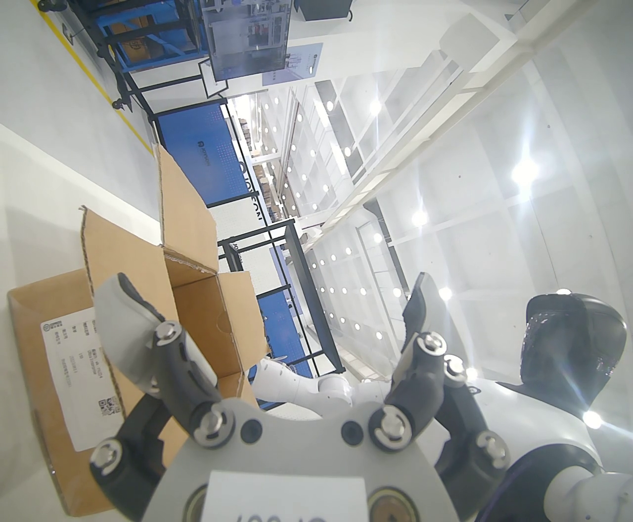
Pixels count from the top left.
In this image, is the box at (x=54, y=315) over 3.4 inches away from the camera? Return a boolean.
True
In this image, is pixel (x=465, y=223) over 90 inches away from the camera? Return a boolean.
True
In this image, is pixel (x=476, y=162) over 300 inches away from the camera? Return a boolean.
False
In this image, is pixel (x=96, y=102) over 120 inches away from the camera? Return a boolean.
False
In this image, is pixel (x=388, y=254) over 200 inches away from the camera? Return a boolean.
True
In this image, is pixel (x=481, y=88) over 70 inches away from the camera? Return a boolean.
True
